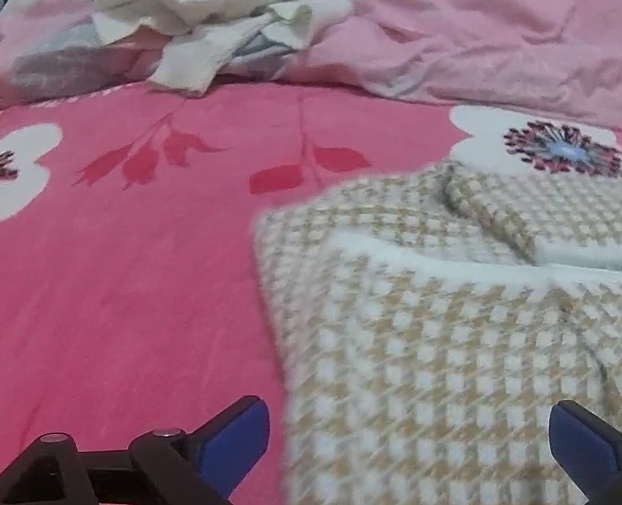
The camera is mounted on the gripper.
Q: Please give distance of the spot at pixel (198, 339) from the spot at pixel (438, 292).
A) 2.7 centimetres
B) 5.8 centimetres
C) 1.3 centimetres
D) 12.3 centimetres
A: D
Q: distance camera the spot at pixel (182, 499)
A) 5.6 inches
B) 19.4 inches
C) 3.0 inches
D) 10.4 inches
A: C
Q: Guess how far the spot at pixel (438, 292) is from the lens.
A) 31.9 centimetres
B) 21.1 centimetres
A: B
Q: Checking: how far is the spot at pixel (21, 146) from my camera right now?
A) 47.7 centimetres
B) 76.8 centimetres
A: A
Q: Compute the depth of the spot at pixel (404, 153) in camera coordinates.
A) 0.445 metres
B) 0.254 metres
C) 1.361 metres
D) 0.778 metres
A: A
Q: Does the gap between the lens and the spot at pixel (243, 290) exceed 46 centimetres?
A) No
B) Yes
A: A
